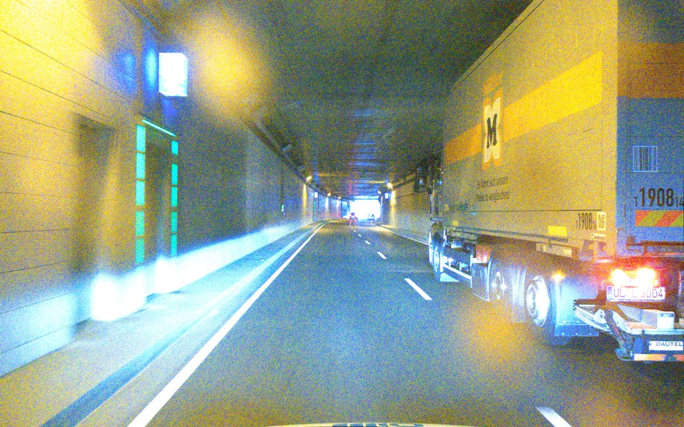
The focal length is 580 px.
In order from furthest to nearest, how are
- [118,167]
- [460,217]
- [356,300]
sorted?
[460,217] → [356,300] → [118,167]

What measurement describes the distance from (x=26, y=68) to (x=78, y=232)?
1.66 m

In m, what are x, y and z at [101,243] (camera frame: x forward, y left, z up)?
(6.32, 2.70, -0.35)

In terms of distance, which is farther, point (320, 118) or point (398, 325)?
point (320, 118)

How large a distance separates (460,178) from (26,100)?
759 cm

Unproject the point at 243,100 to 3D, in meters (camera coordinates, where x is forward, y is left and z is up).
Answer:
(15.92, 2.89, 2.90)

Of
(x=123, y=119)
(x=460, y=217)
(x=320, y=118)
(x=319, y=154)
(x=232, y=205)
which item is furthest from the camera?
(x=319, y=154)

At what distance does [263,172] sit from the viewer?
67.0ft

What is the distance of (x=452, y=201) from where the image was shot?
11.5 meters

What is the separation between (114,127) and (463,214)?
6.25m

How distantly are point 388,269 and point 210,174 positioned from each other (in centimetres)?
581

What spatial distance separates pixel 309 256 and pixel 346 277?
5940mm

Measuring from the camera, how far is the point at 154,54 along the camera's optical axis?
320 inches

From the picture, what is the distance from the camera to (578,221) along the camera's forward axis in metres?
5.63

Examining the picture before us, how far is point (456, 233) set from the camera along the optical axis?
11.3 meters

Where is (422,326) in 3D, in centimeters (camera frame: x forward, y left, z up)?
(772, -101, -149)

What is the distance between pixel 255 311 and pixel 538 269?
415 cm

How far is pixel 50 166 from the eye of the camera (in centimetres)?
511

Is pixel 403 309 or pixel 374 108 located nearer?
pixel 403 309

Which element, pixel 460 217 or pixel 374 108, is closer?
pixel 460 217

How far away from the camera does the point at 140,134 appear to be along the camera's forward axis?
762 cm

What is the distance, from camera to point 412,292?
11.1 meters

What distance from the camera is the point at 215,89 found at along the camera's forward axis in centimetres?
1194
